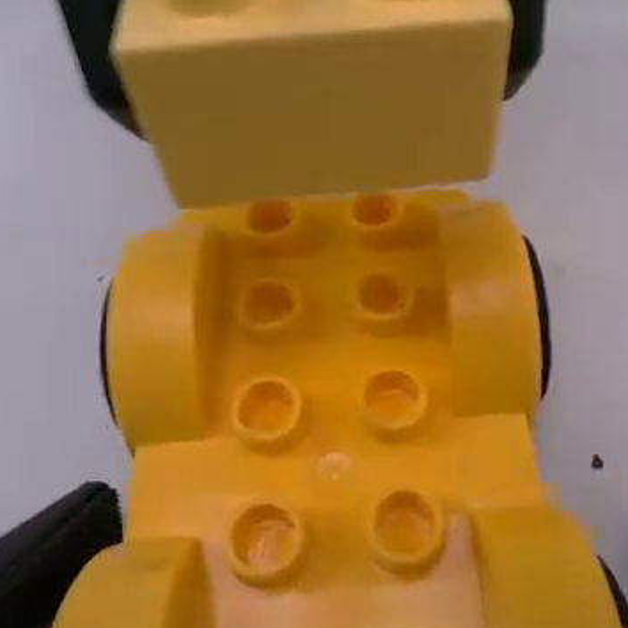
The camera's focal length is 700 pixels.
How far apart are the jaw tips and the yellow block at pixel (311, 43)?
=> ~0.065 m
